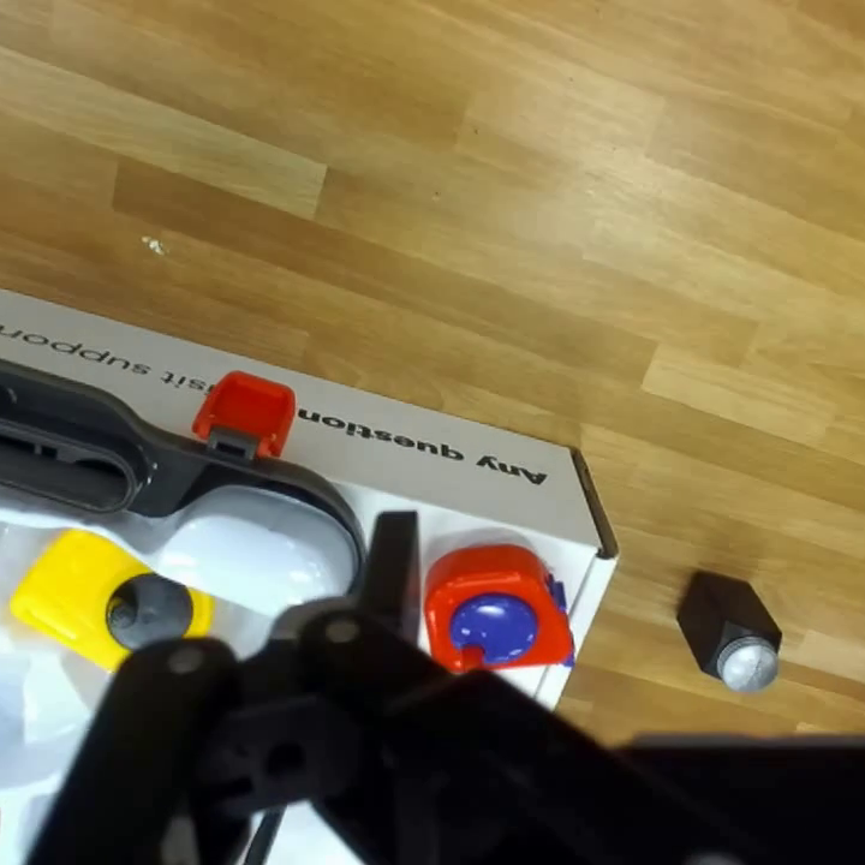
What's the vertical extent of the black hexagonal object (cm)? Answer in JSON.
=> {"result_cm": 5.9}
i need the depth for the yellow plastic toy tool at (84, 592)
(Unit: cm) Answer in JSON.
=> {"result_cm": 32.0}
